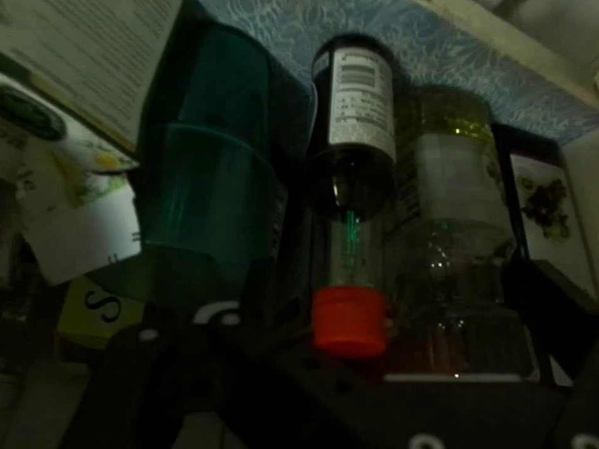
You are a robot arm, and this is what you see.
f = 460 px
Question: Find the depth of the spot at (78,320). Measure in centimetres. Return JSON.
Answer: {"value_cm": 29.0}

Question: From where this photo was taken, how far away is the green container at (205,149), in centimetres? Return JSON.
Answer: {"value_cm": 20.5}

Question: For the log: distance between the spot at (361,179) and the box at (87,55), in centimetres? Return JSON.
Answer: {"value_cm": 12.4}

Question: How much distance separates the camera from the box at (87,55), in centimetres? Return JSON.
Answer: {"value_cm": 18.3}

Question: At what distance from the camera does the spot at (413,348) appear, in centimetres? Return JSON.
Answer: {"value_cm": 22.4}

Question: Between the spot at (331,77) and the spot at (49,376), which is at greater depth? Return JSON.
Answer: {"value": "spot at (49,376)"}

